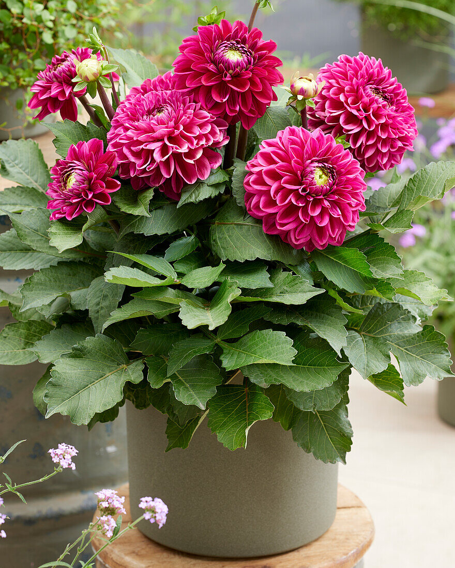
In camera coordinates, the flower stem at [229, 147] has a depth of 33.9 inches.
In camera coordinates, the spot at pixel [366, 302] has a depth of 35.2 inches.
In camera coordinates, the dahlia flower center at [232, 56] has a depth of 30.8 inches.
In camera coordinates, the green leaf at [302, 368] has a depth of 31.5 inches.
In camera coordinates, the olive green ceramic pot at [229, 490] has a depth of 34.7 inches.
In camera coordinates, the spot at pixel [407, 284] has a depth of 34.7 inches.
